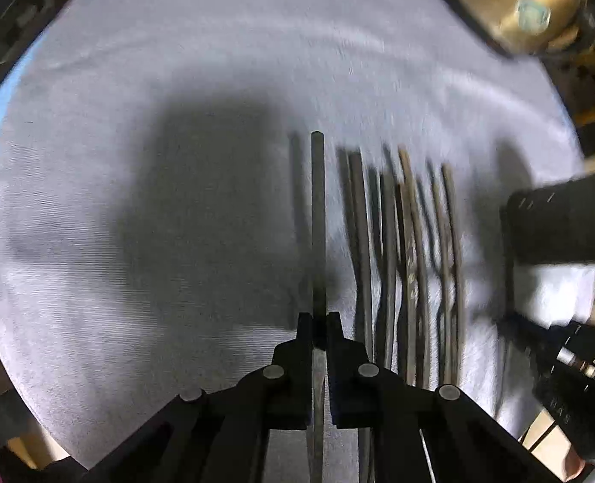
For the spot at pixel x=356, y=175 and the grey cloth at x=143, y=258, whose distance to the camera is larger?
spot at pixel x=356, y=175
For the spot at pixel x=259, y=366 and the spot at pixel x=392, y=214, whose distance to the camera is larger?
spot at pixel x=392, y=214
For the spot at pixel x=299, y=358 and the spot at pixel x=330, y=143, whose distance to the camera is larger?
spot at pixel x=330, y=143
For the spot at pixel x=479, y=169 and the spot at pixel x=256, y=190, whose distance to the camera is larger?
spot at pixel x=479, y=169
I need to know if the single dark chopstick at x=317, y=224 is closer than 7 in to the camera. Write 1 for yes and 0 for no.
1
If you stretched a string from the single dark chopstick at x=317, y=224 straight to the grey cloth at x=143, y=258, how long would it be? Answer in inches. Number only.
3.7
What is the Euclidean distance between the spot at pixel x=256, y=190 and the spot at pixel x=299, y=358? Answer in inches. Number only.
3.4
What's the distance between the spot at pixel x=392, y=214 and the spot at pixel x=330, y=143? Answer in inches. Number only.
2.2
